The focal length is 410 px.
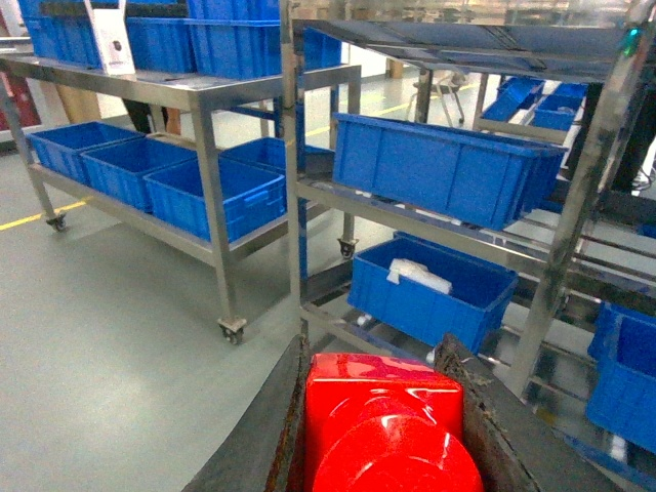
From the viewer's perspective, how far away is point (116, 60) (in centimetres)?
142.8

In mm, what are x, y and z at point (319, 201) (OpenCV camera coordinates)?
(-37, -139, 1059)

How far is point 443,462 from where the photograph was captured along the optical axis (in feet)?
0.211

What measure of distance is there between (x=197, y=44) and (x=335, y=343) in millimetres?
1164

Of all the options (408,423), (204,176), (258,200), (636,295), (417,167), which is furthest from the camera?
(258,200)

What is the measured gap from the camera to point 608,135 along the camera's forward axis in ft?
2.084

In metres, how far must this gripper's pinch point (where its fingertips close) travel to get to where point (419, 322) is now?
1.105

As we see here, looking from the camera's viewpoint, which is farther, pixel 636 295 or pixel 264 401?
pixel 636 295

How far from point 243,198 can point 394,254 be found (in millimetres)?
547

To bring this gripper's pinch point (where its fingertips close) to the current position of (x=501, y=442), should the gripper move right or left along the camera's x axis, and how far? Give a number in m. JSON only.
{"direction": "right", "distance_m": 0.020}

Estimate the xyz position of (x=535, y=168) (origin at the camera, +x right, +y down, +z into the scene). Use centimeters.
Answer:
(42.3, -18.3, 86.0)

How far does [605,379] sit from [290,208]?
86.7 centimetres

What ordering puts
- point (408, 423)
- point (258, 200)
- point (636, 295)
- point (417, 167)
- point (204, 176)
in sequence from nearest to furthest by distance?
point (408, 423) < point (636, 295) < point (417, 167) < point (204, 176) < point (258, 200)

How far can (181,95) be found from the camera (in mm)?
1100

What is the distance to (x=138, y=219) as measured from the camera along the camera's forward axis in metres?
1.568

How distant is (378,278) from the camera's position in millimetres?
1210

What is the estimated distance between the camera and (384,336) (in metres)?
1.443

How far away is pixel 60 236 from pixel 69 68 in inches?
41.17

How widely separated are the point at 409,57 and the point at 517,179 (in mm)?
655

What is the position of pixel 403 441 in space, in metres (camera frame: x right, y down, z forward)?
(0.011, 0.031, 0.068)

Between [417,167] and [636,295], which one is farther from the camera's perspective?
[417,167]

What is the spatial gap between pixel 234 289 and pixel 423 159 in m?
0.816

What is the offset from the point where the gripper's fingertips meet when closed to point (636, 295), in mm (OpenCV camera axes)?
(517, 47, 611)

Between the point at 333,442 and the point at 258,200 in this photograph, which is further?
the point at 258,200

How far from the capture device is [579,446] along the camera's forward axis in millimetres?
909

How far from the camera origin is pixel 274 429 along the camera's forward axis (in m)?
0.066

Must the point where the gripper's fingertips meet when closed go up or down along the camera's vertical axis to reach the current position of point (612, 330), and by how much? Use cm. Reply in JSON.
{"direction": "down", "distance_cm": 16.7}
